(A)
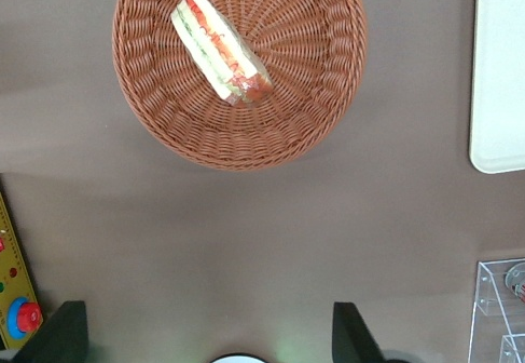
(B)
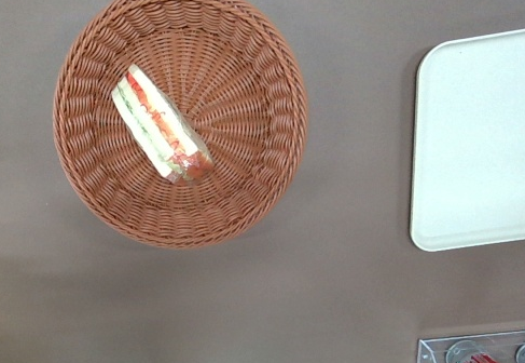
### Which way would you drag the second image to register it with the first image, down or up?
up

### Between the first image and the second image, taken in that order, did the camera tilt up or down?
up

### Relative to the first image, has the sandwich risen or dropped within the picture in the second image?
dropped

